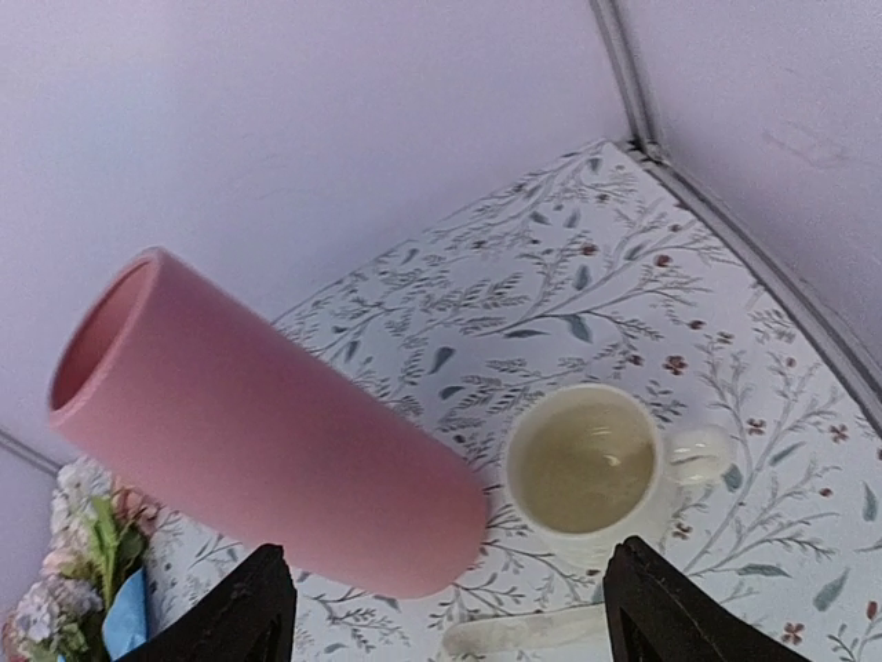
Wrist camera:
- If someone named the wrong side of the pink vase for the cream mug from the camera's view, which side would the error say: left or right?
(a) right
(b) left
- (b)
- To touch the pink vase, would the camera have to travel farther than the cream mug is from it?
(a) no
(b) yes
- (a)
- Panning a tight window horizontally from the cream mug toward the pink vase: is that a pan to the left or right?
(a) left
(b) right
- (a)
